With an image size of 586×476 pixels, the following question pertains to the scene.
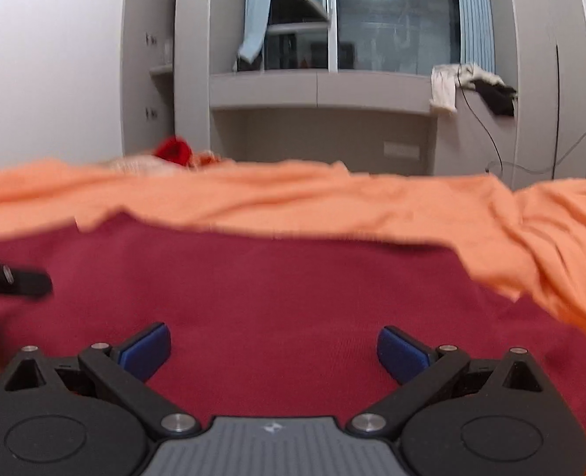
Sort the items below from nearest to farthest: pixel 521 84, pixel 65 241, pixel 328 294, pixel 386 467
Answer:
pixel 386 467 → pixel 328 294 → pixel 65 241 → pixel 521 84

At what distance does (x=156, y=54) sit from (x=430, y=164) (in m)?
1.952

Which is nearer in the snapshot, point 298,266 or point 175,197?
point 298,266

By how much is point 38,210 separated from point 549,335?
26.24 inches

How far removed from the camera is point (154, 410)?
0.057 metres

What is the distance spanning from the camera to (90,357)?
0.236ft

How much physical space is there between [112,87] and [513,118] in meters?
2.293

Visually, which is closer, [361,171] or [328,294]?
[328,294]

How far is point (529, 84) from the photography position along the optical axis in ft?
4.036

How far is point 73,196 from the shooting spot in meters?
0.522

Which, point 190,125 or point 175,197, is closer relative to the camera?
point 175,197

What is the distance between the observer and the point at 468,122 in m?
1.402

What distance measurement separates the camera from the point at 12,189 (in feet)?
1.603

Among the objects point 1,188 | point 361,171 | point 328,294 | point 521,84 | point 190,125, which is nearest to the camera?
point 328,294

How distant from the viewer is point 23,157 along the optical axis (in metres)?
1.220

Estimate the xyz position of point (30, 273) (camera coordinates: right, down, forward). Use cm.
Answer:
(-14.6, 1.8, 13.7)

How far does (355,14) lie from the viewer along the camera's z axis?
6.757 feet

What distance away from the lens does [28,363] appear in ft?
0.203

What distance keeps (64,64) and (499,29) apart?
2544 millimetres

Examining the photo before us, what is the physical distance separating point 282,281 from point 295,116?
2.168m

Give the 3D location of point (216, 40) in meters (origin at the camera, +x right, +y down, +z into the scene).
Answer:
(-0.463, -1.253, 1.752)

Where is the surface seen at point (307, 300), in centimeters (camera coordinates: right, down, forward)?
(1.0, 4.1, 21.4)

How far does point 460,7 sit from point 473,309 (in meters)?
2.283
